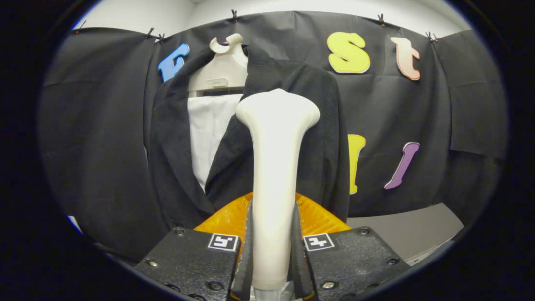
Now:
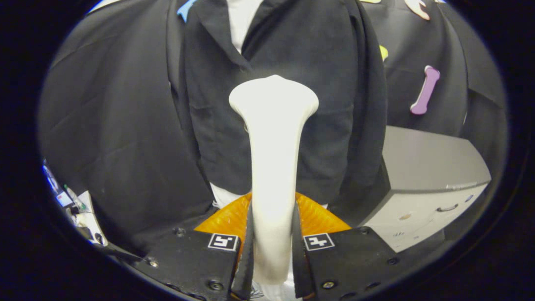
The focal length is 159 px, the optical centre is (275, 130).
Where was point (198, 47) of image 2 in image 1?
[160, 162]
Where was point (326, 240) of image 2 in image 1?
on the gripper
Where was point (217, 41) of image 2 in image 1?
[175, 172]
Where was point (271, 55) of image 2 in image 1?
hidden
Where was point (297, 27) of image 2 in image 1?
hidden
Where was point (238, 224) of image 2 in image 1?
on the gripper
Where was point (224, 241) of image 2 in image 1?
on the gripper
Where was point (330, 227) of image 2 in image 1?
on the gripper
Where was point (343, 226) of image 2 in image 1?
on the gripper
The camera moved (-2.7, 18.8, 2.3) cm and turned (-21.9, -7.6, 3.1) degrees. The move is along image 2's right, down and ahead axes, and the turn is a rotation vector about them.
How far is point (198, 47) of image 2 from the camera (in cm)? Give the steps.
In image 1: (160, 162)
Lens distortion: too large to triangulate
Depth by eye: about 27.0 cm
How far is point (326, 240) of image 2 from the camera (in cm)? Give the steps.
In image 1: it moves with the camera, so can't triangulate
Depth by eye: about 5.9 cm
